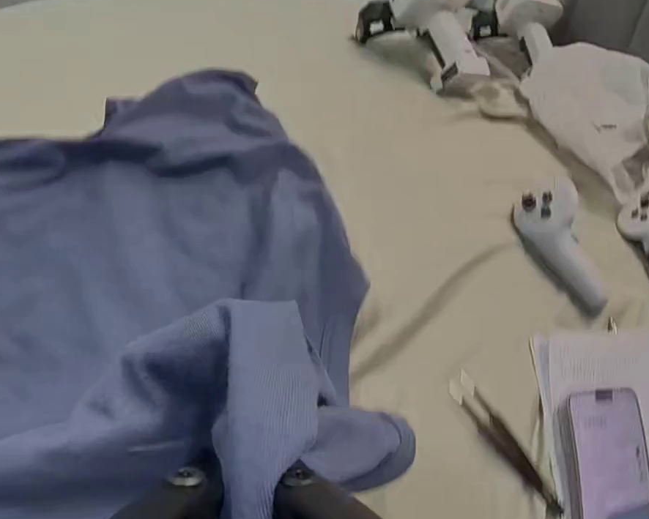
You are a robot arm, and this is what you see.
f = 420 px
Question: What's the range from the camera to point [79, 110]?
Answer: 405 mm

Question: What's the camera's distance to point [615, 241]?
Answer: 408 mm

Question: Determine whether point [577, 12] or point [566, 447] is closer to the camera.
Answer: Point [566, 447]

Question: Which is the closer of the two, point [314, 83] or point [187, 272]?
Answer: Point [187, 272]

